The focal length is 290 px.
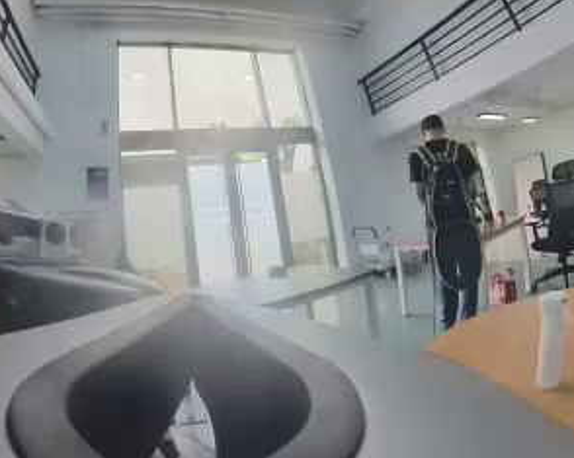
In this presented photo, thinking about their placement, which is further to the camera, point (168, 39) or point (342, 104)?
point (342, 104)

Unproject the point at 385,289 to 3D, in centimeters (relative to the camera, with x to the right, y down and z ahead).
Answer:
(172.1, 107.4, 542.8)

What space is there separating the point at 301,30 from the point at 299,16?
1.616 ft

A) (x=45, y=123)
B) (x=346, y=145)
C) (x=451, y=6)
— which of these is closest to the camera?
(x=45, y=123)

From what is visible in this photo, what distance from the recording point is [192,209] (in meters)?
5.345

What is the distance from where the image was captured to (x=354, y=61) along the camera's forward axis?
7.176m

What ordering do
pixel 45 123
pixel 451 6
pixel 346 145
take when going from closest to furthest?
pixel 45 123, pixel 451 6, pixel 346 145

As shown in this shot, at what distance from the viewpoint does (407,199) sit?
7.594 metres

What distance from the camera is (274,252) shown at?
622.1cm

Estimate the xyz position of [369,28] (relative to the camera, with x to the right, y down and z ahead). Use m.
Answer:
(2.368, -4.779, 6.386)

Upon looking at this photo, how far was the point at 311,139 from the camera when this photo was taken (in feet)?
22.221

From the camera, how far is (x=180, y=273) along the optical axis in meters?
5.215

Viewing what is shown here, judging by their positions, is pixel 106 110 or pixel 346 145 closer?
pixel 106 110

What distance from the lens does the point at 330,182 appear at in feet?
21.692

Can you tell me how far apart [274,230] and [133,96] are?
3.959 meters

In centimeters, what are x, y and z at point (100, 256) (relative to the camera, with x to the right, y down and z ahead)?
(-286.5, 57.4, 411.4)

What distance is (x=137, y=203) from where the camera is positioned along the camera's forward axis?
4.786 m

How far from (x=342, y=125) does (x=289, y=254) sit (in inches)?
126.00

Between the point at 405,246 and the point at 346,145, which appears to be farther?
the point at 346,145

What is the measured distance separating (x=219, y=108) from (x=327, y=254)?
3954mm

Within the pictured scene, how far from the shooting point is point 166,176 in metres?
5.069

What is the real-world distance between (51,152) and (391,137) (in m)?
7.477

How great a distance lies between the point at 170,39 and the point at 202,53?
2.555 feet
